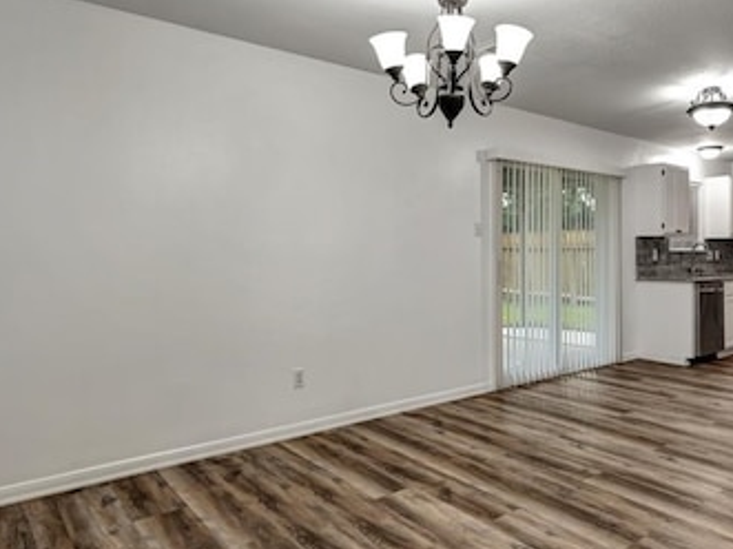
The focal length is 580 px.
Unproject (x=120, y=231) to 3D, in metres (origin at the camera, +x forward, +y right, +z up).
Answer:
(3.41, -1.32, 0.24)

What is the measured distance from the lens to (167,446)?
11.8 ft

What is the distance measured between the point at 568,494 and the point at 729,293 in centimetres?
484

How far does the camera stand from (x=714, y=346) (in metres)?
6.11

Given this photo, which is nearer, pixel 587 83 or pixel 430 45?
pixel 430 45

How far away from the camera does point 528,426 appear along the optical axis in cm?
407

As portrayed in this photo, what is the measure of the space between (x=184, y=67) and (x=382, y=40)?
1565 mm

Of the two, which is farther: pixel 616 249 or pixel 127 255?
pixel 616 249

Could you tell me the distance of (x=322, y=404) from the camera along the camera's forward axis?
4.17m

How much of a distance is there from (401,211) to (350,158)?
58 centimetres

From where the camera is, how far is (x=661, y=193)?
6058 mm

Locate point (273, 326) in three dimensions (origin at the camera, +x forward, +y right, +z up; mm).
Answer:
(3937, -572, -336)

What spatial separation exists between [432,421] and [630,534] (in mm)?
1944

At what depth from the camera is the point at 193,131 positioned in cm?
360

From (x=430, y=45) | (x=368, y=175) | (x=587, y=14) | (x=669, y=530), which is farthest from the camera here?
(x=368, y=175)

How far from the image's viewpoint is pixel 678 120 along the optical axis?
5.46 meters

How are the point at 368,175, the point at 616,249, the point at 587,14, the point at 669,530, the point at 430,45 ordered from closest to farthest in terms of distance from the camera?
the point at 669,530 < the point at 587,14 < the point at 430,45 < the point at 368,175 < the point at 616,249

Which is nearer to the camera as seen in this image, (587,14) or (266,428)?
(587,14)

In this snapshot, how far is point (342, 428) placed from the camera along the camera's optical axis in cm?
420

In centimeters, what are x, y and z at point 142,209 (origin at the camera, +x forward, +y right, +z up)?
(346, -123, 37)

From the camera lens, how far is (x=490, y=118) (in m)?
5.01

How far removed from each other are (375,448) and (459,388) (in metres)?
1.35

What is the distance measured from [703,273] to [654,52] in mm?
4776
